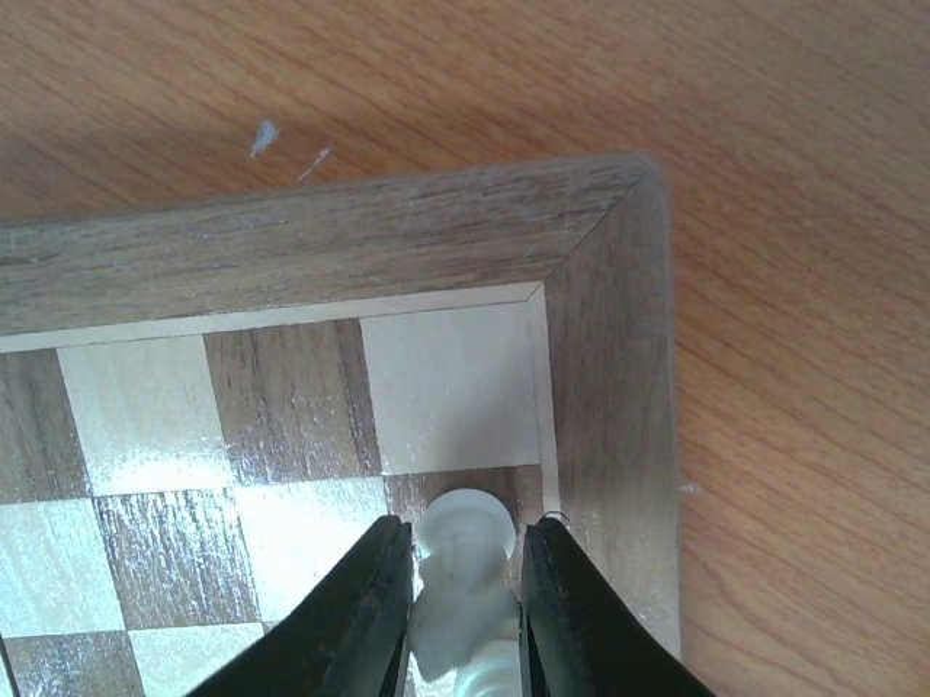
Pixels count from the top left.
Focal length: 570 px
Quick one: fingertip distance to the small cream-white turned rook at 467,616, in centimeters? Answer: ~1.1 centimeters.
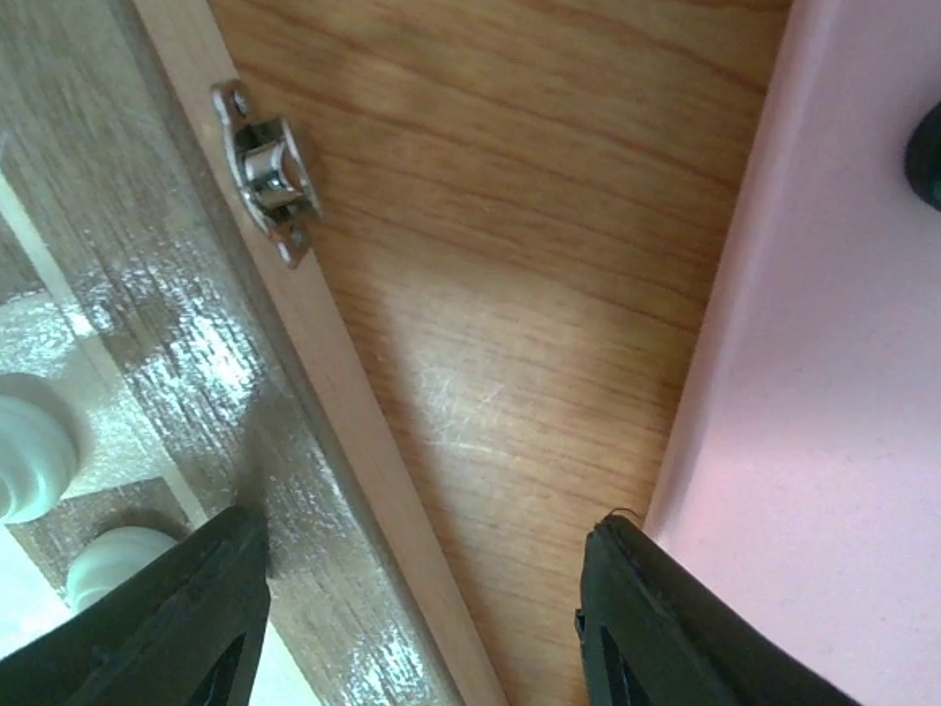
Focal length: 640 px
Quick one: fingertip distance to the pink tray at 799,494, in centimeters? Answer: ~6.7 centimeters.
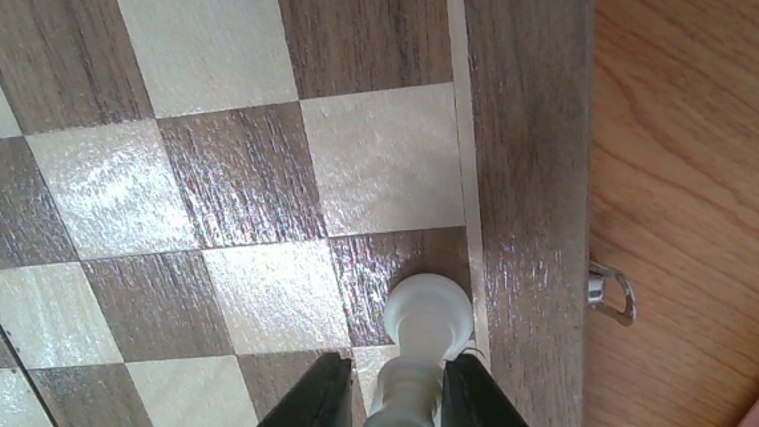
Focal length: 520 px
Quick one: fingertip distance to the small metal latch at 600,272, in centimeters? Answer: ~6.0 centimeters.
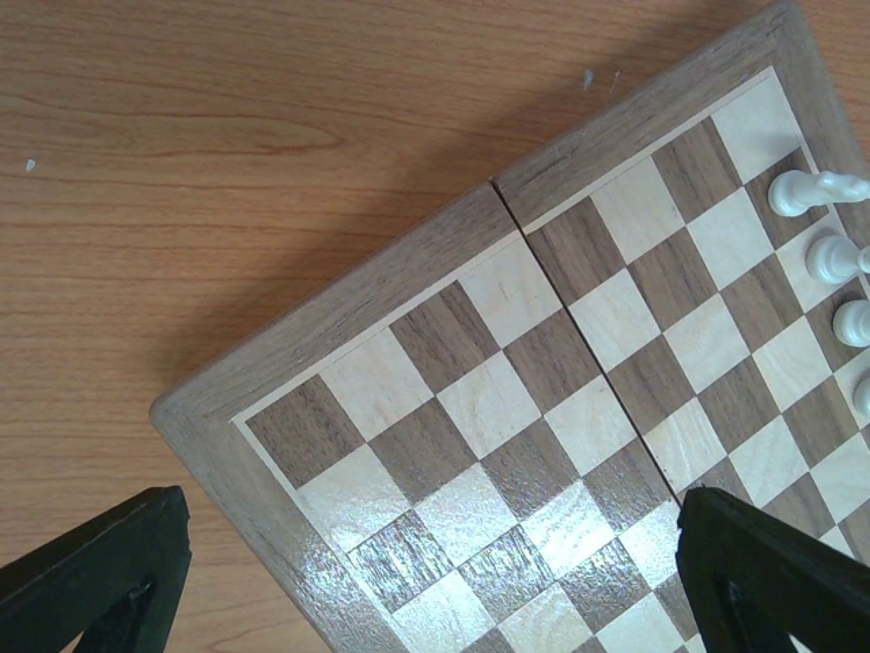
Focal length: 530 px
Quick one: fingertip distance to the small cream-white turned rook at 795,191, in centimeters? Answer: ~20.0 centimeters.
